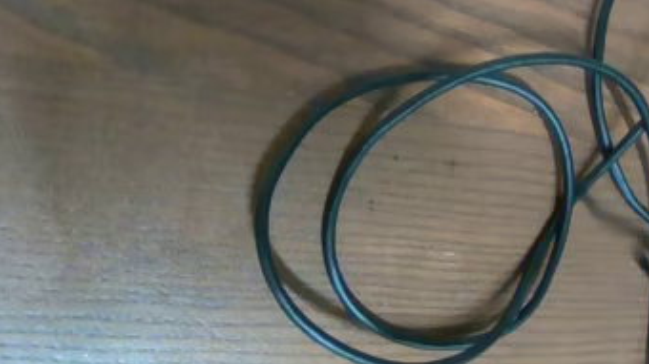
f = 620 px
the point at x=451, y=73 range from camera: 24.1 centimetres
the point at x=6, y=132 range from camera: 19.4 centimetres
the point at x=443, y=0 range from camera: 24.5 centimetres
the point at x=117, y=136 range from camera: 20.4 centimetres
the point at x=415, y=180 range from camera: 23.8 centimetres
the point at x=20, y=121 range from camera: 19.5 centimetres
